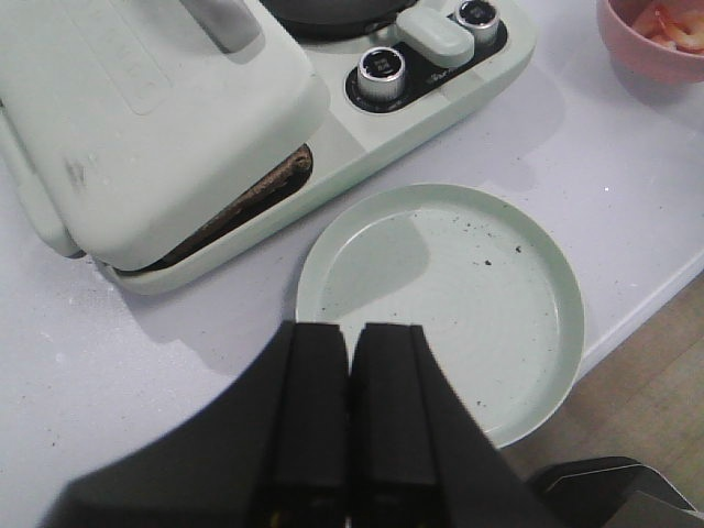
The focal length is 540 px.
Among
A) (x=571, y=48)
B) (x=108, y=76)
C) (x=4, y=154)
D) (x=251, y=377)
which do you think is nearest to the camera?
(x=251, y=377)

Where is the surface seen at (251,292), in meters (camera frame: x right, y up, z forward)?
(-0.072, -0.035, 0.383)

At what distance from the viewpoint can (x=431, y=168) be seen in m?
0.423

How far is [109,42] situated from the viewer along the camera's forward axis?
32.7cm

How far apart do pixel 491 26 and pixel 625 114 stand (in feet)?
0.462

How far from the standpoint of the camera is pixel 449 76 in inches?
15.26

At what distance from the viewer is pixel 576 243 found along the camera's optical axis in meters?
0.389

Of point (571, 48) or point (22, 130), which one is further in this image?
point (571, 48)

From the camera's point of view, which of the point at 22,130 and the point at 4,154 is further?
the point at 4,154

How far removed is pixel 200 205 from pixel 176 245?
0.099ft

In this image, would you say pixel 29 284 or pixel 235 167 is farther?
pixel 29 284

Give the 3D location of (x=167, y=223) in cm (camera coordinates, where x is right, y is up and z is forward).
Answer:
(-10.0, 1.0, 29.4)

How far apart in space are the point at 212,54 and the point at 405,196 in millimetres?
164

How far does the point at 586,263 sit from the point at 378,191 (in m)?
0.157

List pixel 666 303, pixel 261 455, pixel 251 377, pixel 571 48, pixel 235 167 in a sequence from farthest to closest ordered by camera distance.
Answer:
pixel 571 48
pixel 666 303
pixel 235 167
pixel 251 377
pixel 261 455

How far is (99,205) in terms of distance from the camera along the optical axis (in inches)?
11.55

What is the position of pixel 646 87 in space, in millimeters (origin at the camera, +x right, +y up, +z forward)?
(241, 127, 449)

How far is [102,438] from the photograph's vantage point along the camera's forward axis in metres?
0.343

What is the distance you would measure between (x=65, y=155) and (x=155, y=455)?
28.7 cm

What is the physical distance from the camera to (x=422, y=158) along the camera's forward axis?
1.403 ft

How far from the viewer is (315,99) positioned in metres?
0.296

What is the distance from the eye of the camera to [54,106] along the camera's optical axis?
0.323 metres

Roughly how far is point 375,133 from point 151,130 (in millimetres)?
145
